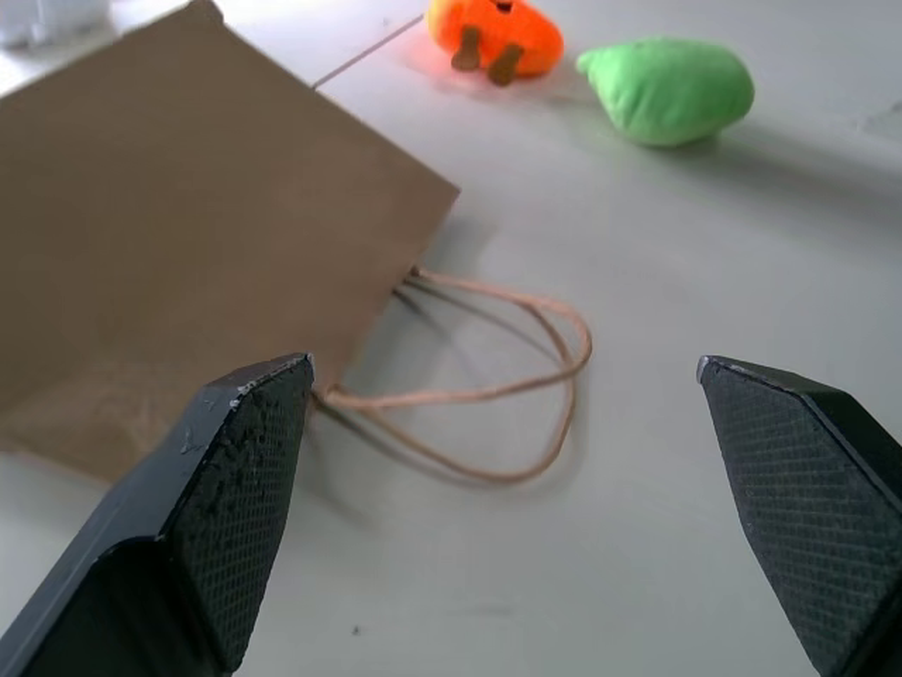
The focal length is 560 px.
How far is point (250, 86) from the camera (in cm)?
25.8
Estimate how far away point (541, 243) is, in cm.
28.3
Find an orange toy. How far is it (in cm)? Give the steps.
Position in the image: (505, 38)
Endpoints: (437, 43), (563, 43)
Size in pixels = 563 - 437 = 126 px
Real size ≈ 8.4 cm
Distance = focal length * real size / size in pixels = 560 * 8.4 / 126 = 37.3 cm
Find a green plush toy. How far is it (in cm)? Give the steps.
Position in the image: (668, 90)
Endpoints: (602, 103), (749, 76)
Size in pixels = sqrt((749 - 602)^2 + (103 - 76)^2) = 149 px
Real size ≈ 8.7 cm
Distance = focal length * real size / size in pixels = 560 * 8.7 / 149 = 32.7 cm
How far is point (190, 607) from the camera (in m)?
0.061
